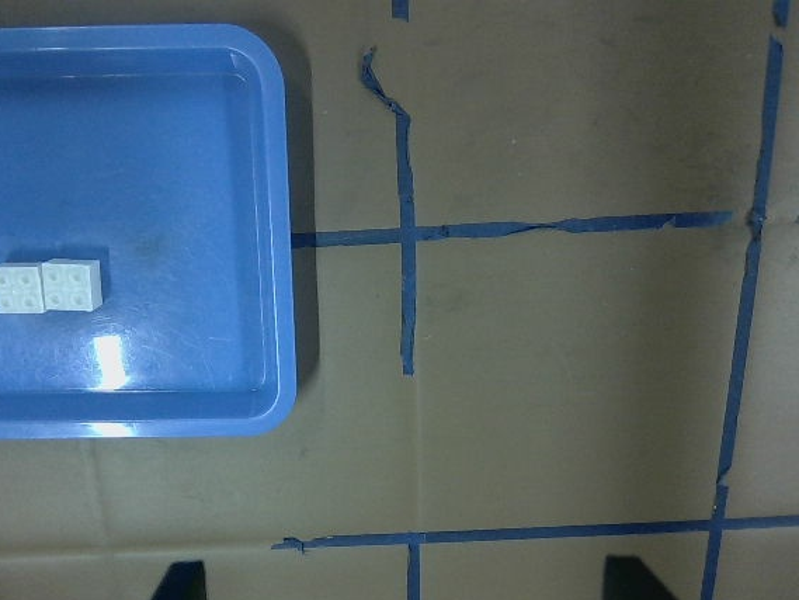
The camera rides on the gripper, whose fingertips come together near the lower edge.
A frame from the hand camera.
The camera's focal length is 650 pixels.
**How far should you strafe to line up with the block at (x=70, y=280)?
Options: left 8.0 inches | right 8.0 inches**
left 8.0 inches

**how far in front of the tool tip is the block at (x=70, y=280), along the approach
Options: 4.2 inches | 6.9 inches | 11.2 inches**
11.2 inches

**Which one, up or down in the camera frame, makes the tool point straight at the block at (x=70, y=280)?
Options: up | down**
up

